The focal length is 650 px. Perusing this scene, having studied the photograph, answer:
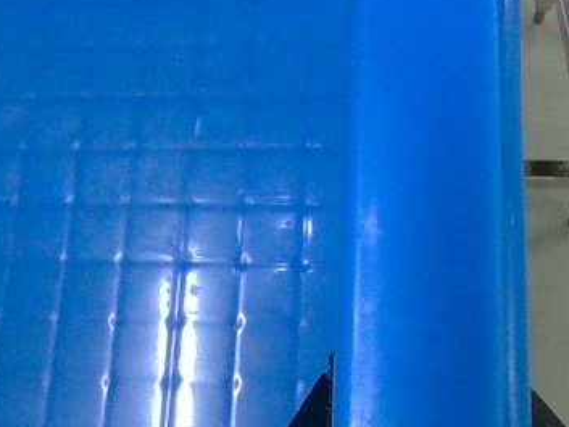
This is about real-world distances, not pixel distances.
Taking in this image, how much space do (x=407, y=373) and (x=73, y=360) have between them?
0.193 metres

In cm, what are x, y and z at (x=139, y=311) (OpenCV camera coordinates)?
(-5.1, 3.5, 23.3)

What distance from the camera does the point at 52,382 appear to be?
9.08 inches

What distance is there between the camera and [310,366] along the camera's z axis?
0.716 ft

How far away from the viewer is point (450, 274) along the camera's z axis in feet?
0.209

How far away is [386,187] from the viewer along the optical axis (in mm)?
66

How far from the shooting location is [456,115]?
0.067 metres

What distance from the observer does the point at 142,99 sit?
254mm

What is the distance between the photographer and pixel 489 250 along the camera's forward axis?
0.207 ft

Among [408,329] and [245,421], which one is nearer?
[408,329]

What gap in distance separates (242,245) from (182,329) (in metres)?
0.036

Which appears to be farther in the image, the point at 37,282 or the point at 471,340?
the point at 37,282

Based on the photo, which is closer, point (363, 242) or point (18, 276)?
point (363, 242)

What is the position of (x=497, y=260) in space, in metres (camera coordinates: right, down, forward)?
(0.021, 0.005, 0.063)

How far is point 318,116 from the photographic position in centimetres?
24.3

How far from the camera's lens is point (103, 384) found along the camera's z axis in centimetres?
22.8

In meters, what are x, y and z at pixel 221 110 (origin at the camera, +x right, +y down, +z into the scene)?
(-0.023, -0.039, 0.248)

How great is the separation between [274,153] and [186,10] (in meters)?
0.069

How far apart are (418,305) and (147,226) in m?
0.188
